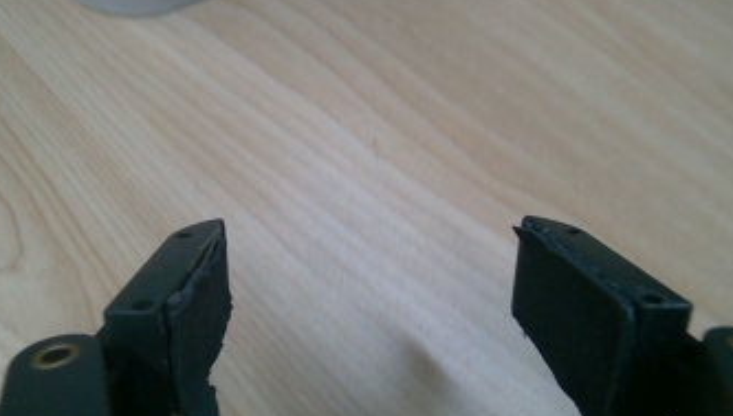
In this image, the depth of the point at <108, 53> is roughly 6 in.
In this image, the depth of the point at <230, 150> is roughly 6 in.
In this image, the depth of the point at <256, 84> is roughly 6 in.
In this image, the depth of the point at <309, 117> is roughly 6 in.
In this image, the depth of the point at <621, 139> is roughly 7 in.
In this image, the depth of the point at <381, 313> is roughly 5 in.
